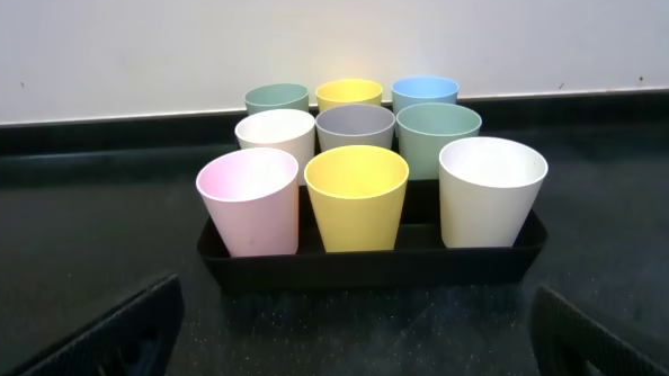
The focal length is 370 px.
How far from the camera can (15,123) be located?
530 millimetres

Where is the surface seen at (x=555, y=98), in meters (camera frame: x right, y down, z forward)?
(0.299, -0.121, 0.488)

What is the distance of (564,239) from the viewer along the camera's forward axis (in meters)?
0.32

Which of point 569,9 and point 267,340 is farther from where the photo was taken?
point 569,9

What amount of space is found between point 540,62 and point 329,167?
1.140 ft

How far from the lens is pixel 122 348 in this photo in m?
0.08

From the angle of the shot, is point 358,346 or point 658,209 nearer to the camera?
point 358,346

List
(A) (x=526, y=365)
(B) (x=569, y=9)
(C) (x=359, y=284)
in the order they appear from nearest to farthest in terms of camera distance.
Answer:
1. (A) (x=526, y=365)
2. (C) (x=359, y=284)
3. (B) (x=569, y=9)

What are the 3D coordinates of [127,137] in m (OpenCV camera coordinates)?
(-0.295, -0.072, 0.520)

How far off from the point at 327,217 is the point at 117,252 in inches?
8.79

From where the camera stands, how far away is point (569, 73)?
1.530 feet

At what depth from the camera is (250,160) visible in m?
0.31

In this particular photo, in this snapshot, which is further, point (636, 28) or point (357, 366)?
point (636, 28)

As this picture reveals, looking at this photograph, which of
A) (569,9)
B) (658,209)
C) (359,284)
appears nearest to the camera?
(359,284)

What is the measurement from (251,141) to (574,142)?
16.51 inches

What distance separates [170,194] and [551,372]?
1.404 feet

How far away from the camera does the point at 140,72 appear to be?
1.624 feet

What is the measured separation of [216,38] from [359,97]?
0.20 m

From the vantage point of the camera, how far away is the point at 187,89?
505 mm

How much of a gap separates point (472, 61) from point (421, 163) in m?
0.20

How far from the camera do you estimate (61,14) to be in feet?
1.50

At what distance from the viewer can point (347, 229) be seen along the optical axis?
10.16 inches

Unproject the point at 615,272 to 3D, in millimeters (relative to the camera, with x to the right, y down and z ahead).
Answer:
(224, 68, 287)
